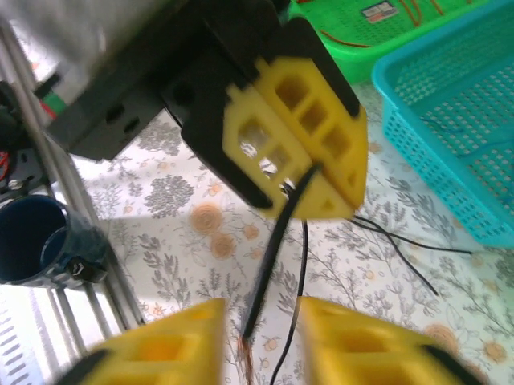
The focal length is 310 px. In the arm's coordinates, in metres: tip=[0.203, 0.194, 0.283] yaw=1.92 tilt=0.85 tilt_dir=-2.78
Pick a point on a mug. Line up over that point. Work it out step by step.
Mug: at (41, 241)
Spot straight below the gripper: (265, 324)
Error right in the picture ≈ -0.257 m
Error up in the picture ≈ 0.092 m
Picture right, in the arm's axes = (cos(yaw), sin(yaw)) = (cos(1.92), sin(1.92)) = (-0.342, 0.940)
Picture up, in the arm's axes = (-sin(yaw), cos(yaw)) = (-0.940, -0.342)
Move = error right × picture right + error up × picture up = -0.257 × (-0.342, 0.940) + 0.092 × (-0.940, -0.342) = (0.001, -0.273) m
Goal = tip + move = (0.203, 0.194) + (0.001, -0.273) = (0.204, -0.079) m
Distance to move = √(0.001² + (-0.273)²) = 0.273 m
Lined up to begin with (within 0.02 m)? 0.273 ≥ 0.02, so no
